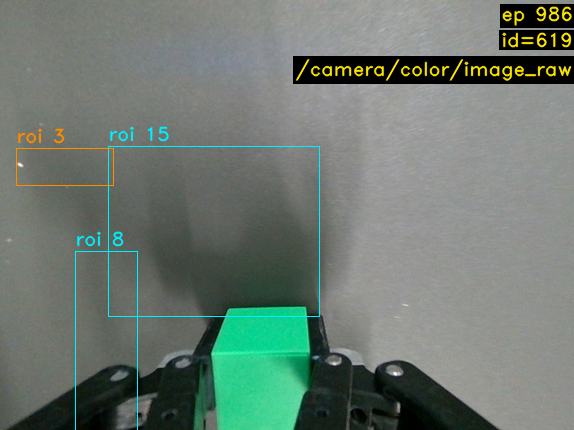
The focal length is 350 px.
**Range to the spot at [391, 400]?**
The camera is 10.2 cm from the spot at [391, 400].

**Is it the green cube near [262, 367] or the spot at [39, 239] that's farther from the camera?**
The spot at [39, 239].

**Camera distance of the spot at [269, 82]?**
The camera is 13.7 cm from the spot at [269, 82].

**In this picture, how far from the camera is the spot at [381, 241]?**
Maybe 15.0 cm.

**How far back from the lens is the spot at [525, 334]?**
Roughly 15.7 cm.

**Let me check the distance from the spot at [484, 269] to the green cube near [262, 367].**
roughly 10.4 cm

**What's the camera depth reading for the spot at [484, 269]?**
The camera is 15.1 cm from the spot at [484, 269].

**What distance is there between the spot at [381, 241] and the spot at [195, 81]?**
About 10.1 cm, straight-line.

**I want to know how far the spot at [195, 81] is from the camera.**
13.7 cm or so.

